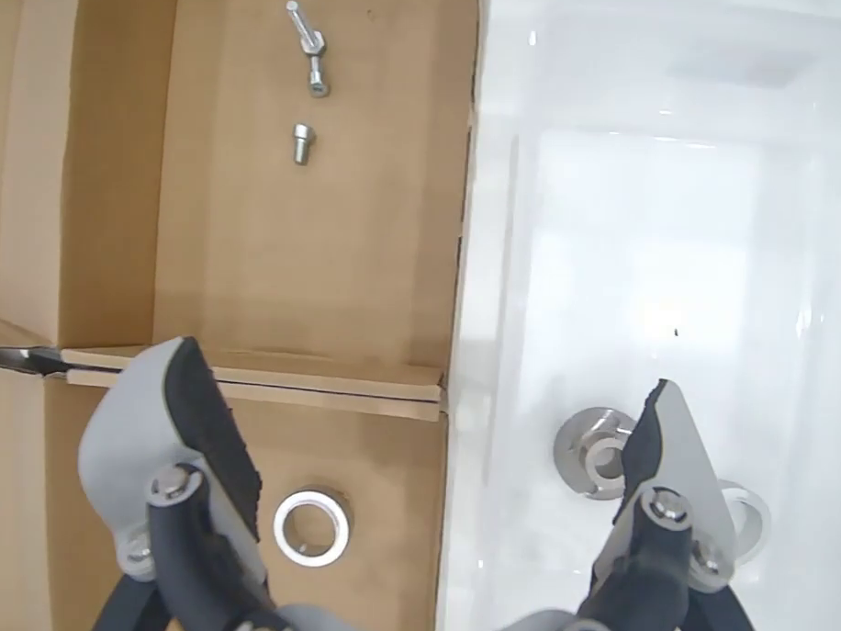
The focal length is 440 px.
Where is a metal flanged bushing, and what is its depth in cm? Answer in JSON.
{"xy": [302, 551], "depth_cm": 28.4}
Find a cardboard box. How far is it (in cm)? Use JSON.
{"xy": [118, 194], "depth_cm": 25.8}
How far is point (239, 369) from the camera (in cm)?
22.0
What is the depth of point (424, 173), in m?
0.267
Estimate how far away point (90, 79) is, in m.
0.230
